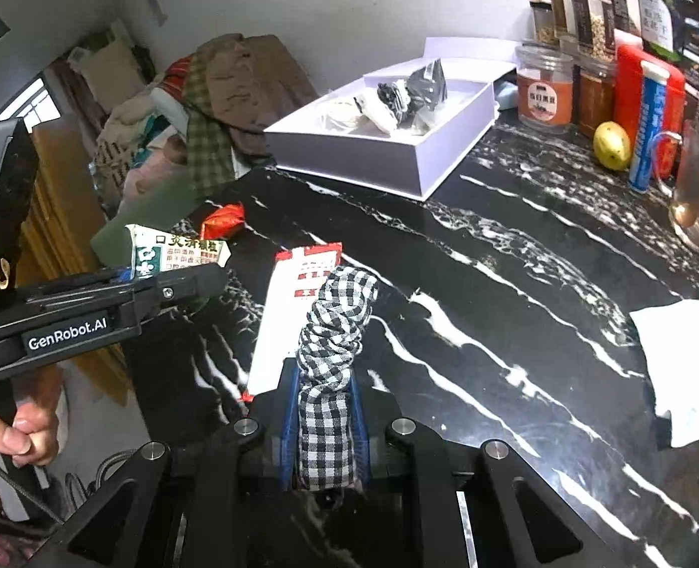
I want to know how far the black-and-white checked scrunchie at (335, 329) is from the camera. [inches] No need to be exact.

5 in or so.

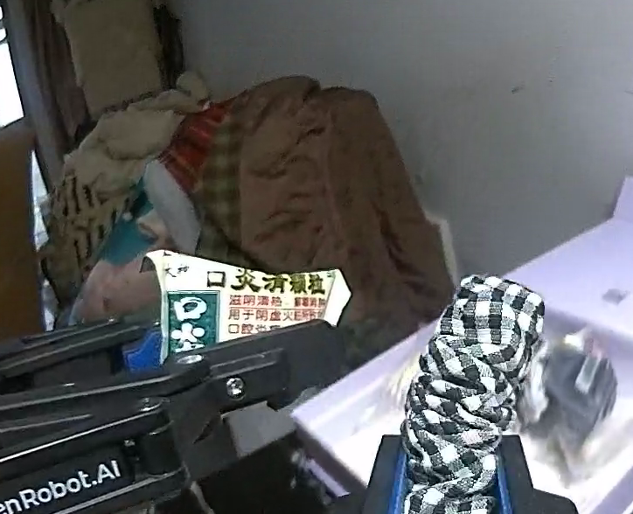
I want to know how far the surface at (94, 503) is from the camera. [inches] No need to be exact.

4 in or so.

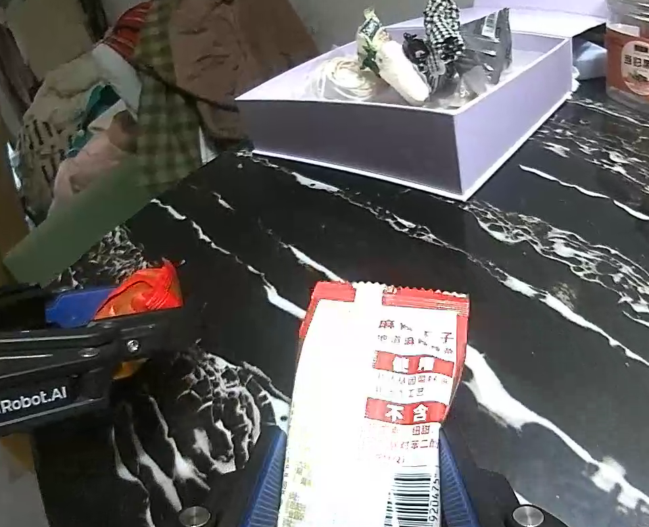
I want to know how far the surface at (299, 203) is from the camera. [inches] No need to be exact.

12 in or so.

